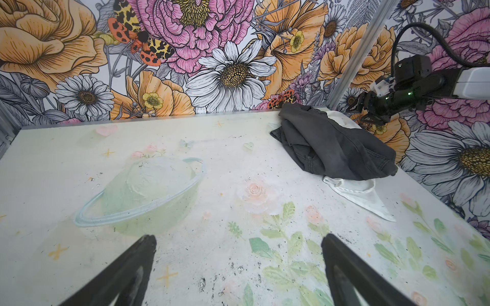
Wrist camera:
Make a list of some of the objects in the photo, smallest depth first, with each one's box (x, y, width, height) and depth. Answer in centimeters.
1. white cloth: [323, 111, 73, 111], 49.9 cm
2. black folded garment: [270, 103, 127, 77], 54.0 cm

